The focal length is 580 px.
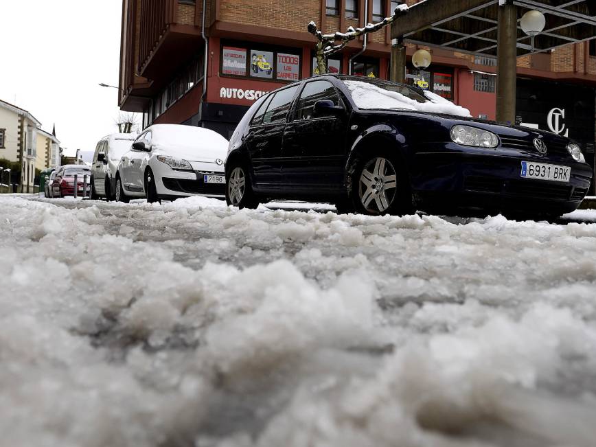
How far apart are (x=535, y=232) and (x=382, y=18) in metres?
21.1

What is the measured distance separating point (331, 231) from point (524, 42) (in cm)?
1057

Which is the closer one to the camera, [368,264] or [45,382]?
[45,382]

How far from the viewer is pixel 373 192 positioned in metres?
5.04

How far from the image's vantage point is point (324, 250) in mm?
2507

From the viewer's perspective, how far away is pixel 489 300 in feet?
5.00

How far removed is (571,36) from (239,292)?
1191 cm

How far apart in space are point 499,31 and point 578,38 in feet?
11.1

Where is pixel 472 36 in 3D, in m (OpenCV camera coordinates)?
(3.42, -3.66, 11.32)

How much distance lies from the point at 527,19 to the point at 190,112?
1625 centimetres

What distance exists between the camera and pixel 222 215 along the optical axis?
472 centimetres

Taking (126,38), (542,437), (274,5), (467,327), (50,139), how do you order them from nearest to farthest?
1. (542,437)
2. (467,327)
3. (274,5)
4. (126,38)
5. (50,139)

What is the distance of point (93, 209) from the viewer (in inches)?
199

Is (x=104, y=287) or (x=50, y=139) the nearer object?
(x=104, y=287)

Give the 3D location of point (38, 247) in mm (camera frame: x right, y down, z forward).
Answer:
(-988, 91, 2215)

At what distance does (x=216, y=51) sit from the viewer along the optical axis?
20.8 m

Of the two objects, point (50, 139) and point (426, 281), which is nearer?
point (426, 281)

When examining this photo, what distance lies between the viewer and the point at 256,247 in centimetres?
263

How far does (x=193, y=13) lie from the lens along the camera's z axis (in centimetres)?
2077

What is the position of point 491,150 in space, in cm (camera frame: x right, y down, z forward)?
(153, -58, 458)

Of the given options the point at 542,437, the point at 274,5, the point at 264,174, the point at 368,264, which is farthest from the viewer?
the point at 274,5

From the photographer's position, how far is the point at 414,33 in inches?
425

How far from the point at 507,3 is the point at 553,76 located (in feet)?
60.9
